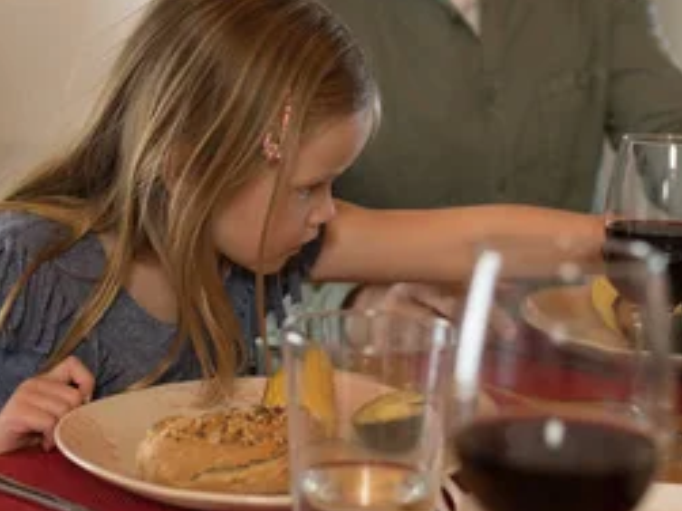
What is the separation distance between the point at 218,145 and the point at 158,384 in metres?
0.23

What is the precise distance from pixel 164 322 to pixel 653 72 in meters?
1.15

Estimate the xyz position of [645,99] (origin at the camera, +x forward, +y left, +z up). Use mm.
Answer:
(2233, -482, 248)

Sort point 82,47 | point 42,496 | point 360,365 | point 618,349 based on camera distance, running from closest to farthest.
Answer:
point 618,349 → point 360,365 → point 42,496 → point 82,47

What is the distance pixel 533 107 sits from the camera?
2.24 meters

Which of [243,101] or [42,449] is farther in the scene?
[243,101]

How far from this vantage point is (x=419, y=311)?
0.75m

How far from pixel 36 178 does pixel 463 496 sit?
718mm

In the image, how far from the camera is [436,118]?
86.7 inches

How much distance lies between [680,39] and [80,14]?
5.38 ft

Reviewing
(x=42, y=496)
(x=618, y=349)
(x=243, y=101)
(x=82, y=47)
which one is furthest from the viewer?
(x=82, y=47)

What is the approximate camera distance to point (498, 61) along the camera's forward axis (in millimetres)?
2239

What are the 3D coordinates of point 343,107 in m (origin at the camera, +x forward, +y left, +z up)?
(1.34, 0.00, 0.14)

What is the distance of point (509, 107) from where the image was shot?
2.23m

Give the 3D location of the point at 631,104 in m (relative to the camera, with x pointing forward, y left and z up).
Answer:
(2.25, -0.46, 0.24)

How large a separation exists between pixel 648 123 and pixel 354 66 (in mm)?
945

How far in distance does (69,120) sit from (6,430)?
2.20 ft

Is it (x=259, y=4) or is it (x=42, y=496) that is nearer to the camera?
(x=42, y=496)

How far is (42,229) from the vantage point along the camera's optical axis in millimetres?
1357

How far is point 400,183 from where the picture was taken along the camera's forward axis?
2.19 metres

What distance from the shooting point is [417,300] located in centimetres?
77

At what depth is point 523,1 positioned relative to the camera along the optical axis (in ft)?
7.41

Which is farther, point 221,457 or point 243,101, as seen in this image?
point 243,101
